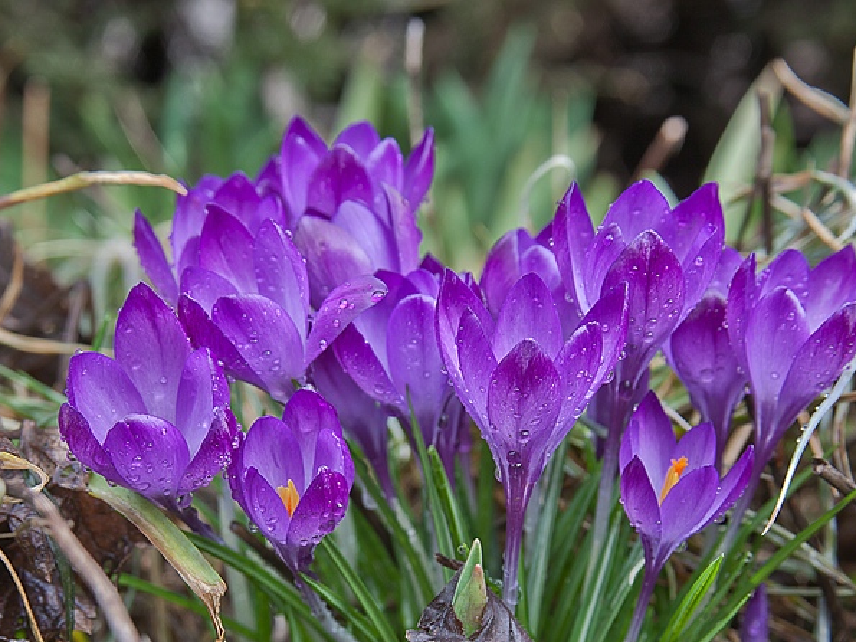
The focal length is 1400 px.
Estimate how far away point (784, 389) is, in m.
0.322
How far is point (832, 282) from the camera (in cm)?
33.1
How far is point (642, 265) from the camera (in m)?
0.304
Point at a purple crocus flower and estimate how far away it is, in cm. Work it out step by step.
Pixel: (524, 379)
Edge pixels: (512, 603), (530, 275)
Size in the image = √((530 - 512)² + (603 - 275)²) = 328 px
Real size ≈ 6.9 cm
Distance from the camera = focal length × real size / size in the image = 1400 × 6.9 / 328 = 29.5 cm
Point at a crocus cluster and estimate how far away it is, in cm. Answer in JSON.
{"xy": [452, 344], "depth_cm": 29.8}
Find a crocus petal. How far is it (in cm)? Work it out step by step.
Pixel: (708, 363)
Edge pixels: (699, 303), (722, 441)
Size in the image = √((722 - 699)² + (441 - 303)²) = 140 px
Real size ≈ 3.3 cm
Distance from the camera = focal length × real size / size in the image = 1400 × 3.3 / 140 = 33.0 cm
